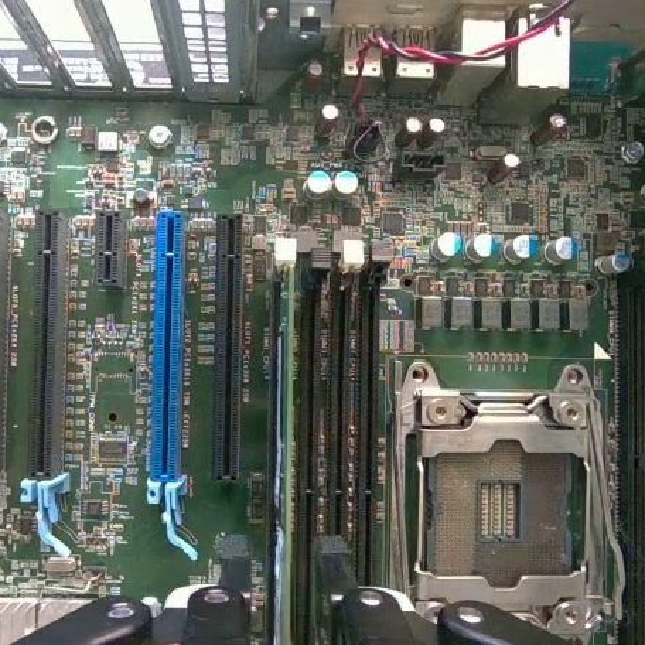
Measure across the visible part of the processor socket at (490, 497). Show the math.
Physical size ≈ 7.7 cm
Edges: (394, 495), (609, 500)
Size in pixels = sqrt((609 - 394)^2 + (500 - 495)^2) = 215 px
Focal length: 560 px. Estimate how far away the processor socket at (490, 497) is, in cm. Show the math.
Distance = focal length * physical size / size in pixels = 560 * 7.7 / 215 = 20.1 cm
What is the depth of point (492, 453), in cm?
19.6
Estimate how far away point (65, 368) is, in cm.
19.7
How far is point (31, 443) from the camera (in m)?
0.192
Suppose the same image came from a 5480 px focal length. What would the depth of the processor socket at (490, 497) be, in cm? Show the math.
Distance = focal length * physical size / size in pixels = 5480 * 7.7 / 215 = 196.3 cm
